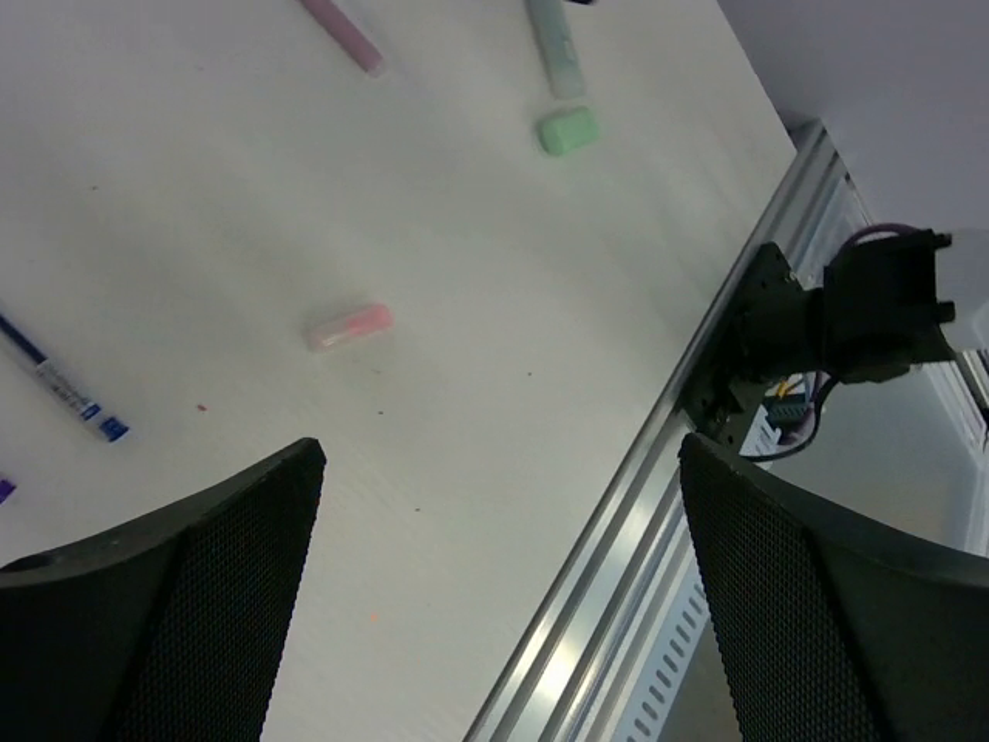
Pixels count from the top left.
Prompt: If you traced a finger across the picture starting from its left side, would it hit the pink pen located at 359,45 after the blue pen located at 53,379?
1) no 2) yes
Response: 2)

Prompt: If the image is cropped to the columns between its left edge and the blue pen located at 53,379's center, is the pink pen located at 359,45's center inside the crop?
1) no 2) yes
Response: 1)

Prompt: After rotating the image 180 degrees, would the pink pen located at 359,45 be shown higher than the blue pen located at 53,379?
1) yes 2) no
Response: 2)

